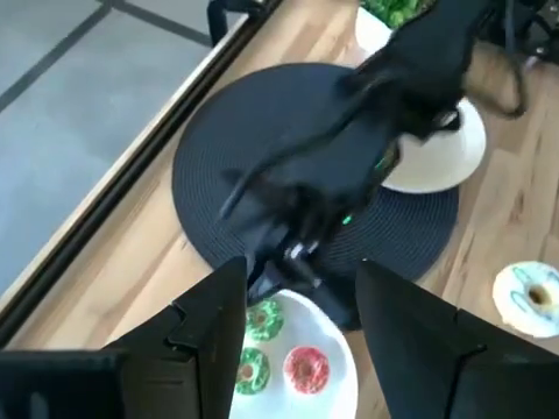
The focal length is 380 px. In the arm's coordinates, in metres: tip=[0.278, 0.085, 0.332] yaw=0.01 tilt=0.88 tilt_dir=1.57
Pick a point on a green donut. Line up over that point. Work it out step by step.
Green donut: at (253, 373)
Where the gripper would land: (286, 392)
Error right in the picture ~ -0.034 m
Error up in the picture ~ 0.016 m
Picture right, in the arm's axes = (cos(yaw), sin(yaw)) = (cos(0.01), sin(0.01)) = (1.000, 0.010)
Picture up, in the arm's axes = (-sin(yaw), cos(yaw)) = (-0.010, 1.000)
Move = error right * picture right + error up * picture up = -0.034 * (1.000, 0.010) + 0.016 * (-0.010, 1.000) = (-0.034, 0.016) m
New position = tip + move = (0.278, 0.085) + (-0.034, 0.016) = (0.244, 0.101) m
Distance to move = sqrt((-0.034)**2 + 0.016**2) = 0.038 m
Already lined up (within 0.02 m)? 0.038 >= 0.02, so no
